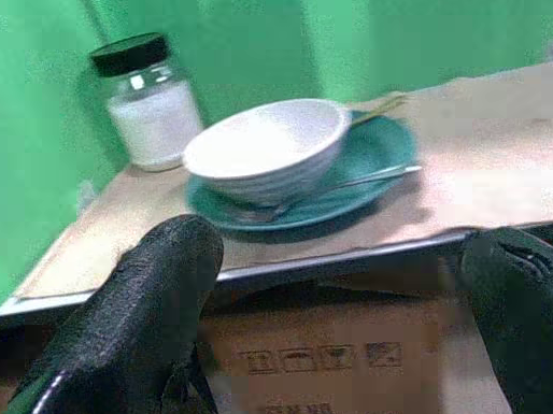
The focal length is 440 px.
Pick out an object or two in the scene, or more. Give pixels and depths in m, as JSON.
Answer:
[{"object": "bowl", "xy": [279, 145], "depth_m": 0.465}]

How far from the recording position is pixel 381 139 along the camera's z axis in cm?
44.3

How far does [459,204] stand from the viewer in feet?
1.17

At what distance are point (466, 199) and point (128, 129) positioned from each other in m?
0.40

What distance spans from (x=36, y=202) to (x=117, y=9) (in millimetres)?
274

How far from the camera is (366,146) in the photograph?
0.45 metres

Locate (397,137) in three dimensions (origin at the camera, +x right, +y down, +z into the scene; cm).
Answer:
(11.9, -6.9, 42.7)

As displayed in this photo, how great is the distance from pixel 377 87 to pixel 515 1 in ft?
0.64

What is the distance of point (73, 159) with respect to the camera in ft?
1.71

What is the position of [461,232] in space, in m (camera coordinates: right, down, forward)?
(0.141, 0.020, 0.329)

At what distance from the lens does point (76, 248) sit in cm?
46.0

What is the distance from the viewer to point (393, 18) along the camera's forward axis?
1.781 ft

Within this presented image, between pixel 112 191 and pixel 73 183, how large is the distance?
1.86 inches

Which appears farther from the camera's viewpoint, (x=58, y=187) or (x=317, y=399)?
(x=317, y=399)

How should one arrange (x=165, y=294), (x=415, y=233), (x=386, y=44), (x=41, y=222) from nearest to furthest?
(x=165, y=294) → (x=415, y=233) → (x=41, y=222) → (x=386, y=44)

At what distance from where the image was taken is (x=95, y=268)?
42.1cm

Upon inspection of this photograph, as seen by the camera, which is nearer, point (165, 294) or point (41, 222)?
point (165, 294)

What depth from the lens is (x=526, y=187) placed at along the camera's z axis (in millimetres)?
355
